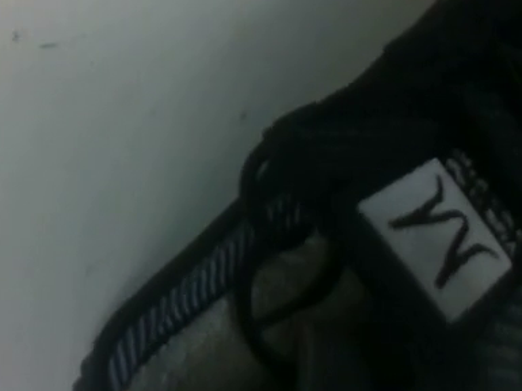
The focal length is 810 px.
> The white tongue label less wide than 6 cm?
yes
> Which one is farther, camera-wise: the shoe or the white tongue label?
the white tongue label
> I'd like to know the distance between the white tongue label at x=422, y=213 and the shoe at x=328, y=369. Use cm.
6.9 cm
